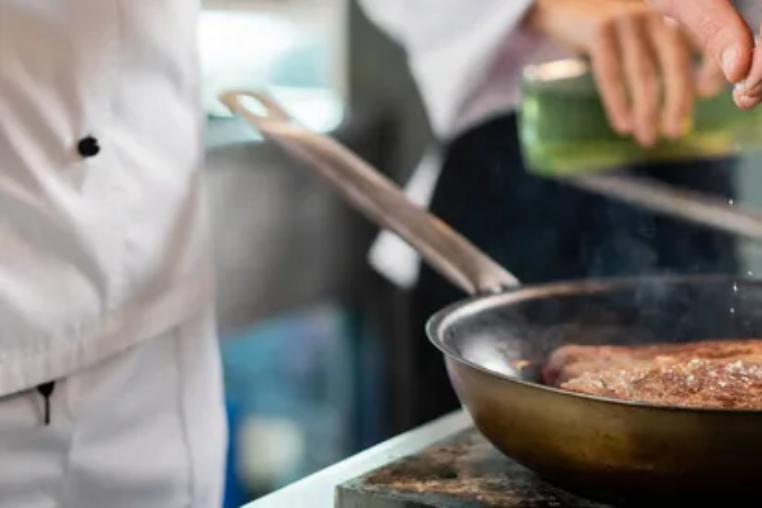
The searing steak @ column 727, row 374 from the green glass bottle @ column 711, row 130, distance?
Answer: 64.9 centimeters
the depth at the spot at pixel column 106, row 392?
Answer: 104.9 centimeters
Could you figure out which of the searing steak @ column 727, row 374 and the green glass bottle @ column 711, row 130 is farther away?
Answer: The green glass bottle
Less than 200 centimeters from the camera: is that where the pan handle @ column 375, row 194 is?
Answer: Yes
